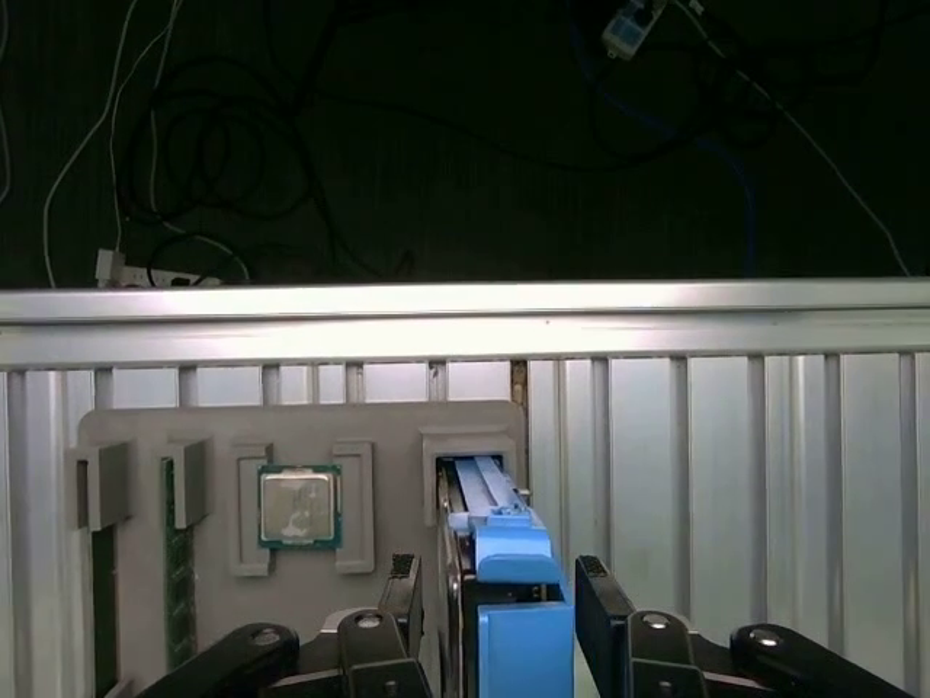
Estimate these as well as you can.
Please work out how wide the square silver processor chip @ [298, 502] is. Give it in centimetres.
I'd say 3 cm.
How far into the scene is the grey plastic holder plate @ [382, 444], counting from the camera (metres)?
0.27 m or so.
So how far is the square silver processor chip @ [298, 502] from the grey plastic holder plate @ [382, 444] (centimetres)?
I'd say 4 cm.
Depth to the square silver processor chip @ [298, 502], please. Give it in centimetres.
Estimated at 25 cm.
